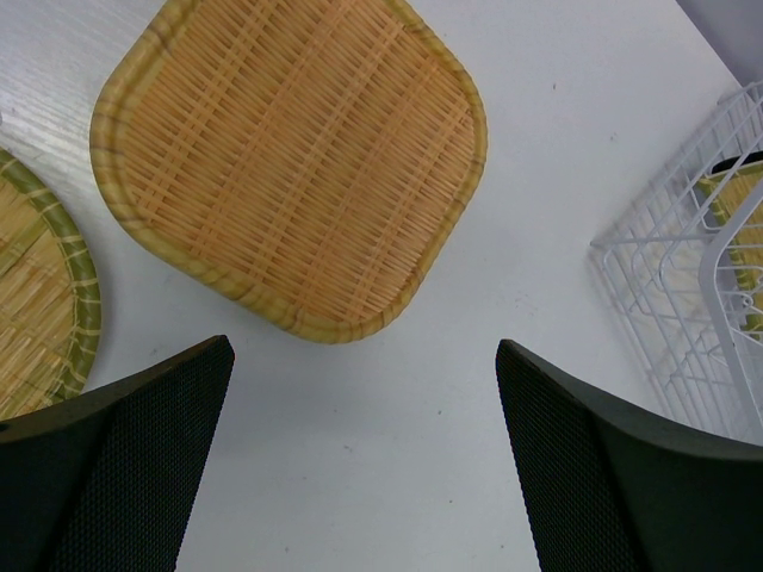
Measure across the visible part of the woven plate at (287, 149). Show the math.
Actual size ≈ 20.5 cm
Edge pixels: (134, 44), (451, 228)
Size in pixels = √((451 − 134)² + (228 − 44)²) = 367 px
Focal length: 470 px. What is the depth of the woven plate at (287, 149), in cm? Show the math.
Depth = focal length × actual size ÷ size in pixels = 470 × 20.5 ÷ 367 = 26.3 cm
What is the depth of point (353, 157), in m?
0.285
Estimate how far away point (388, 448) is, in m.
0.336
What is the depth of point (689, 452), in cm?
6.1
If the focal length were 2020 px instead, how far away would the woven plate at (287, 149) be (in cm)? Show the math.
Depth = focal length × actual size ÷ size in pixels = 2020 × 20.5 ÷ 367 = 112.8 cm
